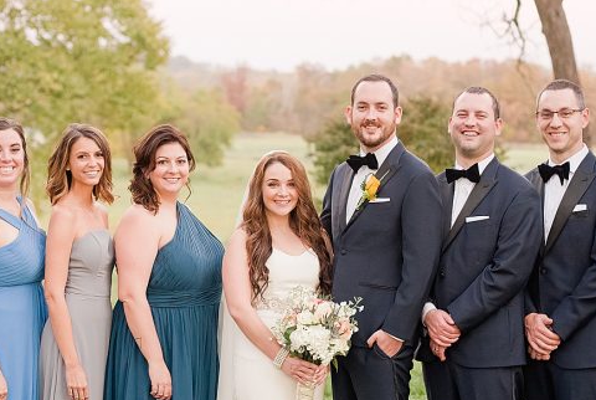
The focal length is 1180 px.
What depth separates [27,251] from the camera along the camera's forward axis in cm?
625

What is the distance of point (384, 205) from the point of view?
622 cm

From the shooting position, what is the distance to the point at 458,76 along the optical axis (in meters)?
33.8

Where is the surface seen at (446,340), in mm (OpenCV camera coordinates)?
(772, 734, 6134)

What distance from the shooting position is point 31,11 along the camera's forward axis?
82.8 ft

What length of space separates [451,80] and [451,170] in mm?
27776

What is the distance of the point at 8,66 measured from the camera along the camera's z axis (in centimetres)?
2477

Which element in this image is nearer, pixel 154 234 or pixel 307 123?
pixel 154 234

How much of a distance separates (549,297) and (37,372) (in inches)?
108

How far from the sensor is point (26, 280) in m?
6.27

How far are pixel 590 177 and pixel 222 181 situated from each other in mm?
30574

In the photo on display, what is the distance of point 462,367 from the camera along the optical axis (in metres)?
6.18

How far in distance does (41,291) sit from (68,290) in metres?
0.17

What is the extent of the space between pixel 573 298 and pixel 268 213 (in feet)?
5.48

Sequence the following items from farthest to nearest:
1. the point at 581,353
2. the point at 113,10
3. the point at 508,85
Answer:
1. the point at 508,85
2. the point at 113,10
3. the point at 581,353

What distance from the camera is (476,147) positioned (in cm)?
620

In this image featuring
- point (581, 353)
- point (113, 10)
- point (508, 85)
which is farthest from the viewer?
point (508, 85)

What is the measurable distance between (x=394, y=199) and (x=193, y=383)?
1.48m

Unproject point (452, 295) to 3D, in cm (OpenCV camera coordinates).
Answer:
(81, 50, 619)

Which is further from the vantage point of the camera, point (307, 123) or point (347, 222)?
point (307, 123)

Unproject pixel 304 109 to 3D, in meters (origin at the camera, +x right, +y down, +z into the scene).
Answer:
(0.21, -2.73, 35.97)

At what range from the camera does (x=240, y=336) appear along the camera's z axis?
643 centimetres

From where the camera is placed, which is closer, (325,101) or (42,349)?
(42,349)
